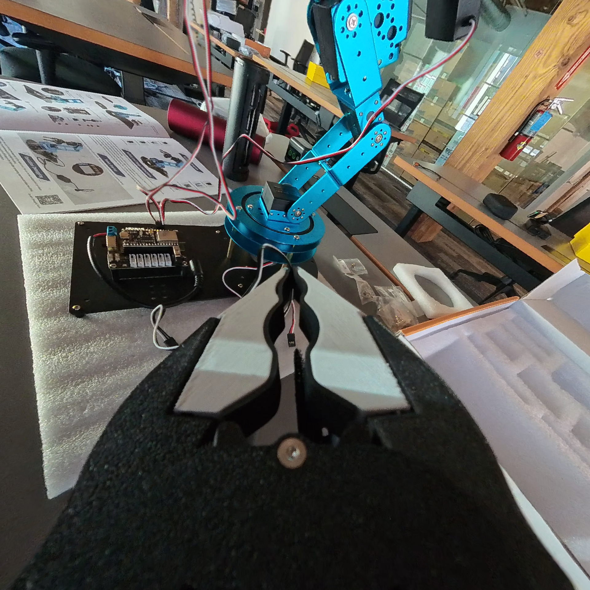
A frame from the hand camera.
Pixel <110, 164> and pixel <572, 85>: which of them is farther from the lens?
A. pixel <572, 85> B. pixel <110, 164>
A
How far is pixel <14, 104> from me, looking through this camera?
A. 39.3 cm B. 17.9 cm C. 86.3 cm
A
Find the depth of pixel <395, 248>.
A. 108.1 cm B. 53.8 cm
B
What's the z-distance of pixel <440, 234> from the camera?
A. 133.6 cm B. 291.1 cm C. 28.1 cm D. 61.3 cm
B
Depth estimate for pixel <336, 262>, please.
A. 19.8 cm B. 41.5 cm C. 28.7 cm D. 60.0 cm
B
depth of pixel <46, 91>
A. 93.6 cm B. 47.2 cm
B
